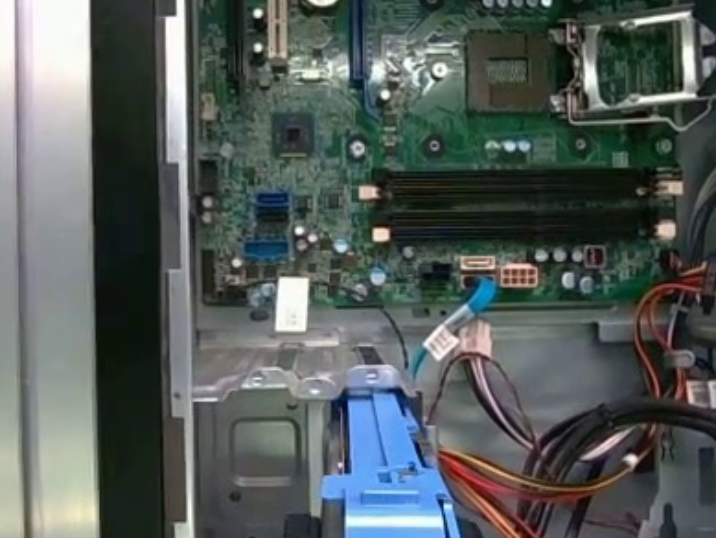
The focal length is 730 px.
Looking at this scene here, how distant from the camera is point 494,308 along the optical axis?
1.260 ft

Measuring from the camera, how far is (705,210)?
37.0cm

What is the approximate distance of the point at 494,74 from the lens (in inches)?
14.73

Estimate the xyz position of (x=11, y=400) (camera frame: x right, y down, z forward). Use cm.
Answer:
(-18.4, 7.0, 38.0)

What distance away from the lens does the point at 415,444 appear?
177mm

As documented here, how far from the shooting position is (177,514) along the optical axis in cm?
21.8

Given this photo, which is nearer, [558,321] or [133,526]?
[133,526]

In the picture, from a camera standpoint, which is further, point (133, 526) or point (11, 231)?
point (11, 231)

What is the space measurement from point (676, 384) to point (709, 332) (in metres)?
0.033

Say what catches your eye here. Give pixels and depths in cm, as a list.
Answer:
- carrier [381, 494]: 13.6 cm

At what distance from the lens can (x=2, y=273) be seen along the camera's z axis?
0.379 metres

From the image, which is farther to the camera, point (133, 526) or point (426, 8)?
point (426, 8)

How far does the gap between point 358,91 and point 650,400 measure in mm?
203

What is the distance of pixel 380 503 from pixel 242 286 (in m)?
0.243

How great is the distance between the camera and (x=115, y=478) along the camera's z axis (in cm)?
21.1

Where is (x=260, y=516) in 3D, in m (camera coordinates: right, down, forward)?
(-0.052, 0.131, 0.384)

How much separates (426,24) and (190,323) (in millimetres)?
223

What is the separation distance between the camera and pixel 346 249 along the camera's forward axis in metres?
0.369
